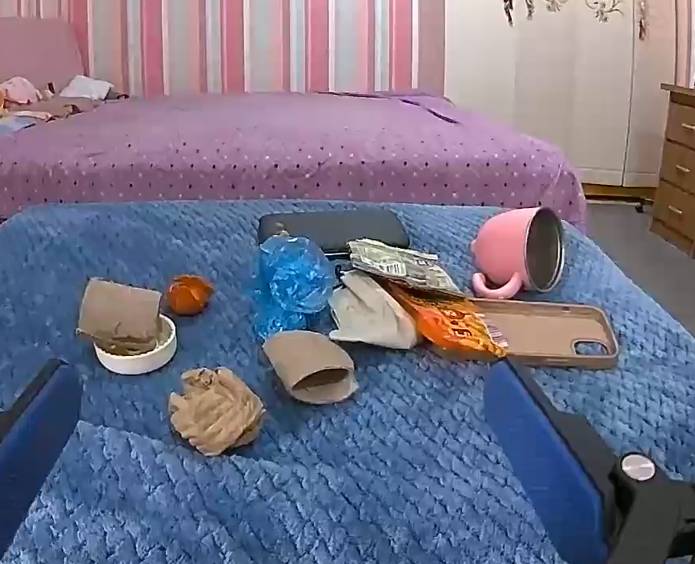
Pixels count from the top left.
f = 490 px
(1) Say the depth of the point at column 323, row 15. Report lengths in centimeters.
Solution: 268.3 centimeters
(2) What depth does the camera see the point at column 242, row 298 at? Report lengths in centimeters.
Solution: 41.7 centimeters
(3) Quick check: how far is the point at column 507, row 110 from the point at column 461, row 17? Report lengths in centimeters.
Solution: 54.0 centimeters
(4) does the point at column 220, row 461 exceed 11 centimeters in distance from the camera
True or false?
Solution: true
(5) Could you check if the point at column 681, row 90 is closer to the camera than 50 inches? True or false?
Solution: false
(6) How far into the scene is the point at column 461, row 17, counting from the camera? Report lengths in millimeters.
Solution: 2196 millimeters
